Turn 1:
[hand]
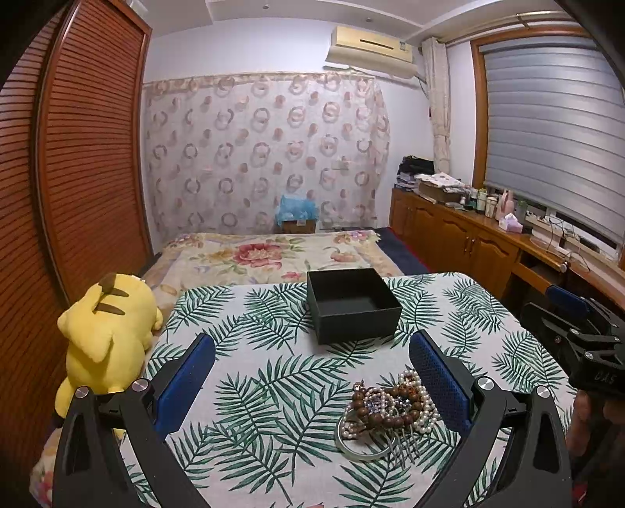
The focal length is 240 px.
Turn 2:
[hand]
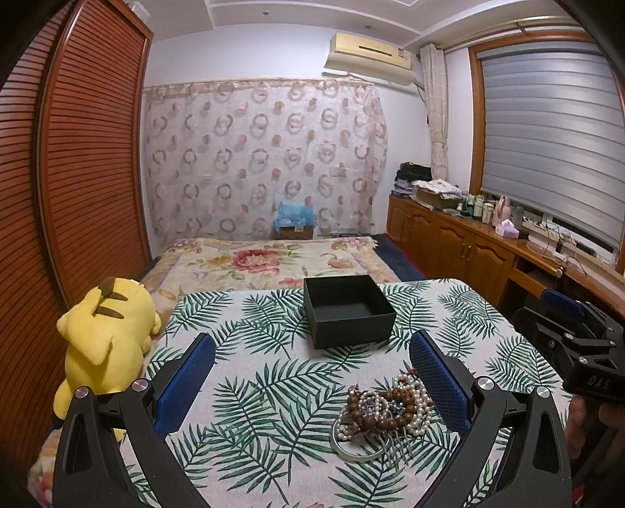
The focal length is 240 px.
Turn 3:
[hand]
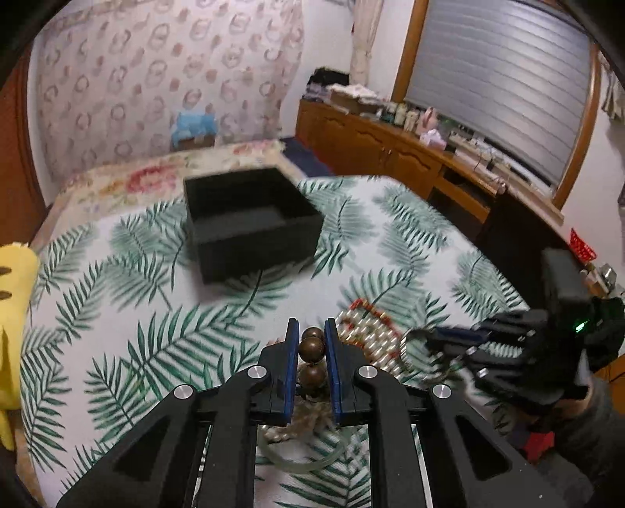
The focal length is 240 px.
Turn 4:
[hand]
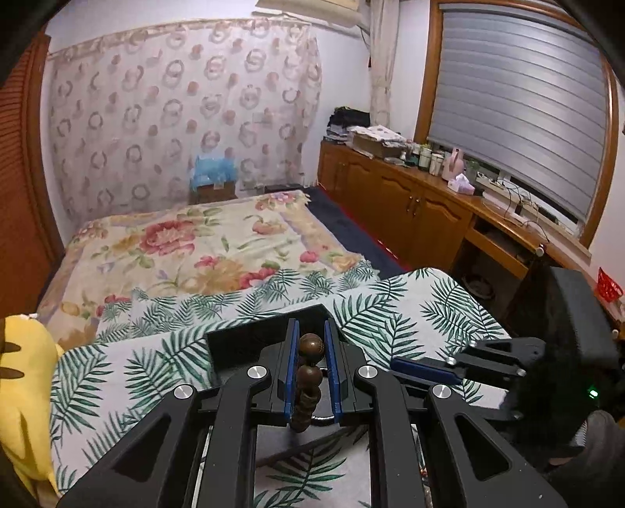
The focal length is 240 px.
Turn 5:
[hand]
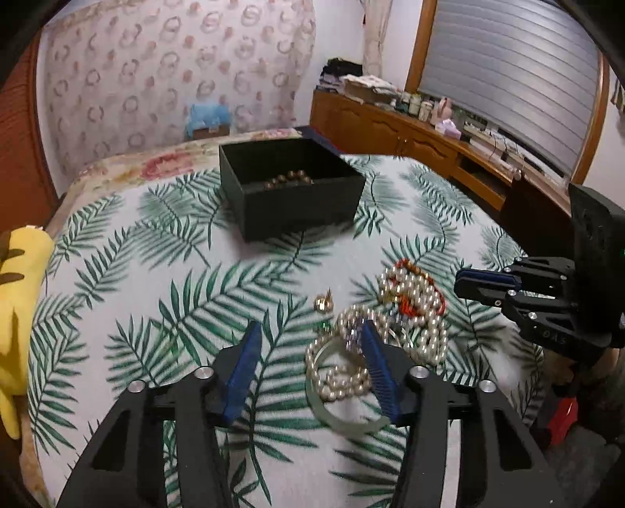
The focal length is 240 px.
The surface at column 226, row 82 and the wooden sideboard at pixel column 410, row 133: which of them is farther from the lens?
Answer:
the surface at column 226, row 82
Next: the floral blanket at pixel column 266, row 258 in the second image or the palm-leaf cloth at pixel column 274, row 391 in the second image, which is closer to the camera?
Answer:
Should be the palm-leaf cloth.
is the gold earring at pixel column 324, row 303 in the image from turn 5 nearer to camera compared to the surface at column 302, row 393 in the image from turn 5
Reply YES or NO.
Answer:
NO.
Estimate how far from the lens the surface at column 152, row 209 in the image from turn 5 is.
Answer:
24.0 cm from the camera.
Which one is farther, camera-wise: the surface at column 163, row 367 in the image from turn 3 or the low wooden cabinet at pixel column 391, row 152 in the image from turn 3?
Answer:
The farther one is the low wooden cabinet at pixel column 391, row 152 in the image from turn 3.
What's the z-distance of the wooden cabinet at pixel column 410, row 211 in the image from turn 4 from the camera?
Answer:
Roughly 139.1 cm from the viewpoint.
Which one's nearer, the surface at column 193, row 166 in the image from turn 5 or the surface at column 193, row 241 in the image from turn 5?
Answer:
The surface at column 193, row 241 in the image from turn 5, it seems.
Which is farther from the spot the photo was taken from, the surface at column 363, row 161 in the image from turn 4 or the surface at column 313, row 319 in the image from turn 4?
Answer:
The surface at column 363, row 161 in the image from turn 4 is more distant.
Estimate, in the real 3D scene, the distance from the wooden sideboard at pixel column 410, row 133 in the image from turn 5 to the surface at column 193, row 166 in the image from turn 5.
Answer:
I get 125.0 cm.
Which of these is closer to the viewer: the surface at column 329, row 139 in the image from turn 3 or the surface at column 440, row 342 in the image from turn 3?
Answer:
The surface at column 440, row 342 in the image from turn 3 is closer.
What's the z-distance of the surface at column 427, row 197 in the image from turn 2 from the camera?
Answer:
Somewhere near 177.4 cm.
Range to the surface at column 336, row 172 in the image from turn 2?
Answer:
Around 214.3 cm.
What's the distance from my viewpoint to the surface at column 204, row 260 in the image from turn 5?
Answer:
Approximately 20.0 cm.
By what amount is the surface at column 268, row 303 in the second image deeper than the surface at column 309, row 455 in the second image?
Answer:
Depth difference is 25.9 cm.
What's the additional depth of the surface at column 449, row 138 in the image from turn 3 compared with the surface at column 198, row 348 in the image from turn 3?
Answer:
112.0 cm, approximately.
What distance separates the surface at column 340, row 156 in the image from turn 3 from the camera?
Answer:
It's roughly 173.5 cm from the lens.
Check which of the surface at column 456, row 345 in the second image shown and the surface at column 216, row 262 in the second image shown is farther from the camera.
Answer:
Looks like the surface at column 216, row 262 in the second image shown.
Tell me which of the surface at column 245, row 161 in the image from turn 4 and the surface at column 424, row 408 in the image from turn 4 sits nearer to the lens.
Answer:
The surface at column 424, row 408 in the image from turn 4 is closer to the camera.
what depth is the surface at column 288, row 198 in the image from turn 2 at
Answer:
218.2 cm from the camera.
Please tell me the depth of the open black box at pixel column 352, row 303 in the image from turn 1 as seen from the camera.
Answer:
Estimated at 43.7 cm.
